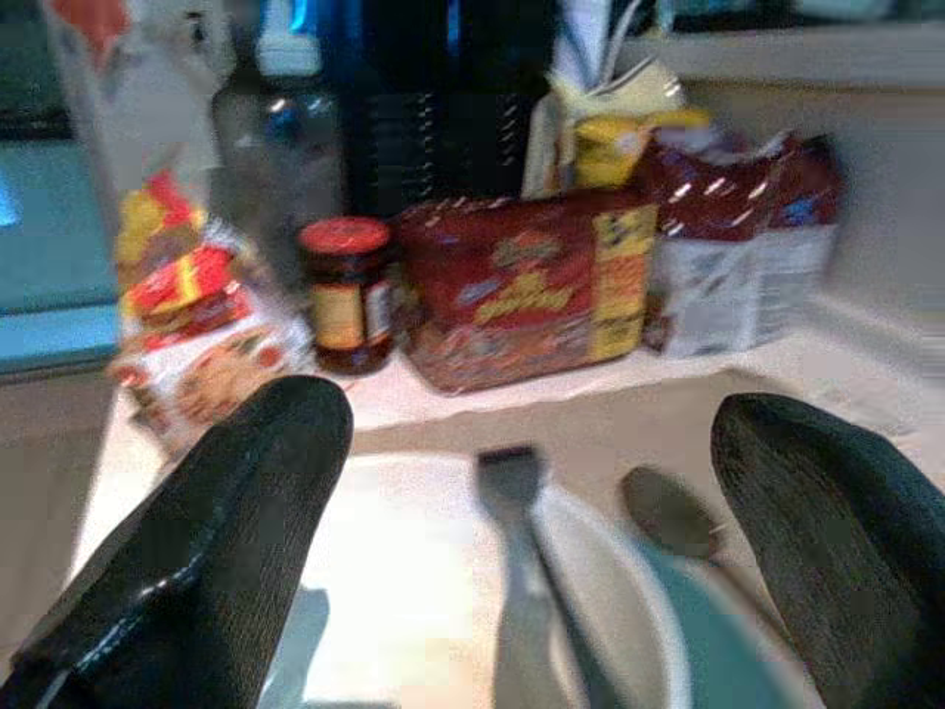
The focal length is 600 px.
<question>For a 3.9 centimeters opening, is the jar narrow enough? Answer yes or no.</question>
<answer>no</answer>
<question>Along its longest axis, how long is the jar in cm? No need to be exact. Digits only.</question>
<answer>12</answer>
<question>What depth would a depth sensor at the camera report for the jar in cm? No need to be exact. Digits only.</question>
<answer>43</answer>
